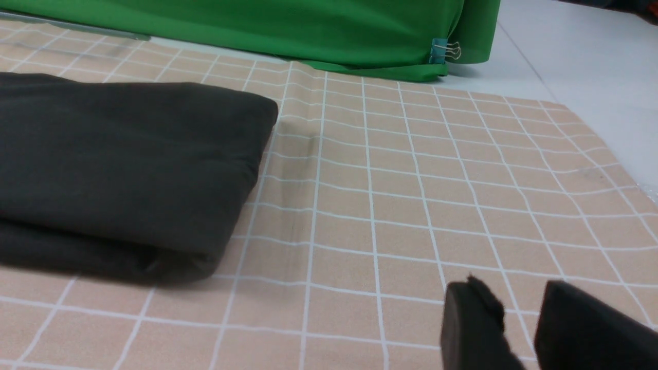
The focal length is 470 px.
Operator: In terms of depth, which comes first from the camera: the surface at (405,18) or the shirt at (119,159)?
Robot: The shirt at (119,159).
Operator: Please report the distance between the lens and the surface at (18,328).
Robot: Maybe 0.255 m.
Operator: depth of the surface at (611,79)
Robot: Approximately 0.762 m.
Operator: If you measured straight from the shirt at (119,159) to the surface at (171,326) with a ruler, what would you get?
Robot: About 0.123 m apart.
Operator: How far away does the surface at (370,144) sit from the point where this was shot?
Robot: I'd estimate 0.489 m.
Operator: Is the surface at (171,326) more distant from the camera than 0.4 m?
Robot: No
